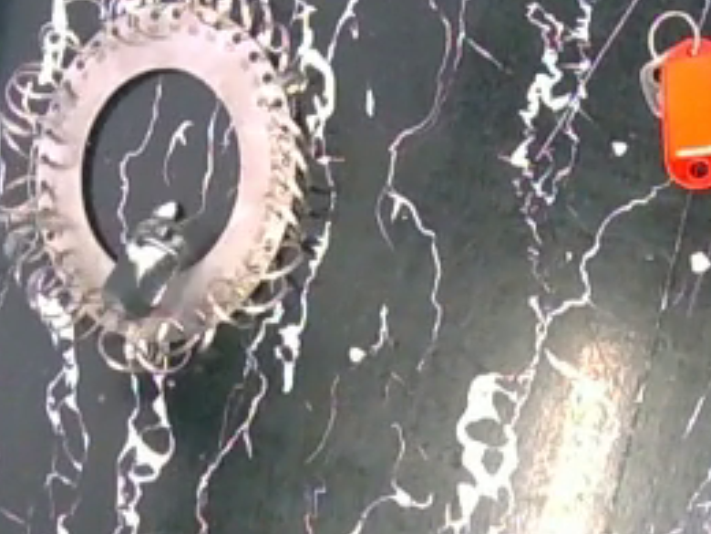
I want to know how far the surface at (359,286) is from the surface at (564,319). -> Looks like 8.5 cm.
Tell me the distance between the camera and the surface at (564,319). -> The camera is 37.0 cm from the surface at (564,319).
how far apart the surface at (233,39) and the surface at (386,513) -> Roughly 19.9 cm in a straight line.
From where this photo was taken, how far away is the surface at (378,201)? -> I'd estimate 41.4 cm.
Estimate the distance that separates the surface at (146,532) and the surface at (378,201). -> It's about 17.6 cm.
What's the distance to the surface at (386,513) from the camera position? -> 40.1 cm, roughly.
